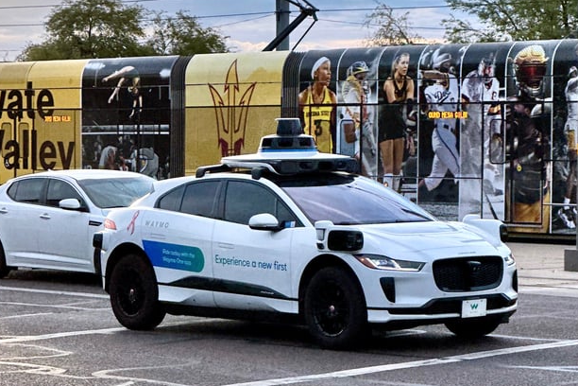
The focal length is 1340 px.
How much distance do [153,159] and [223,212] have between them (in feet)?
51.5

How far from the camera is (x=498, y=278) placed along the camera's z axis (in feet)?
37.3

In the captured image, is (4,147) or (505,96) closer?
(505,96)

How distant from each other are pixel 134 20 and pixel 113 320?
2648 inches

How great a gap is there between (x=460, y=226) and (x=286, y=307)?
1.73 meters

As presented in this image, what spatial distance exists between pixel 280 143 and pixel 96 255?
455 centimetres

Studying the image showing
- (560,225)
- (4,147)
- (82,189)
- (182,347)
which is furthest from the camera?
(4,147)

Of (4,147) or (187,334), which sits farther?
(4,147)

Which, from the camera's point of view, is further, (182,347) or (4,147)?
(4,147)

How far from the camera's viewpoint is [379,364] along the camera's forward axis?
10.4 metres

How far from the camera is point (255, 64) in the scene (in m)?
26.4

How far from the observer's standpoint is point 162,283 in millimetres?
12572

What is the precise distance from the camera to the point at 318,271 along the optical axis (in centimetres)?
1128

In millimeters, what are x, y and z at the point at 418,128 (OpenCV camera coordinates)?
(2393, -1192, 24780)

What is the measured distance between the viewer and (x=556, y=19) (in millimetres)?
58648

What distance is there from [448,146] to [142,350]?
45.4 ft

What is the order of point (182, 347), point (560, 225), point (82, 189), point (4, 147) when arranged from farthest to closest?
1. point (4, 147)
2. point (560, 225)
3. point (82, 189)
4. point (182, 347)

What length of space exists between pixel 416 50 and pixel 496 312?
1396 cm

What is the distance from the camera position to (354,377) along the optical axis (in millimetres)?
9843

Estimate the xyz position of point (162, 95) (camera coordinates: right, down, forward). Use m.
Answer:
(-2.59, -2.01, 27.61)

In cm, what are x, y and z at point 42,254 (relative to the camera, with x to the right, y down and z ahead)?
(-328, 81, 1783)

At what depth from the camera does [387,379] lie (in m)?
9.71

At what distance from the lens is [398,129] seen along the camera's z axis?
25.0 metres
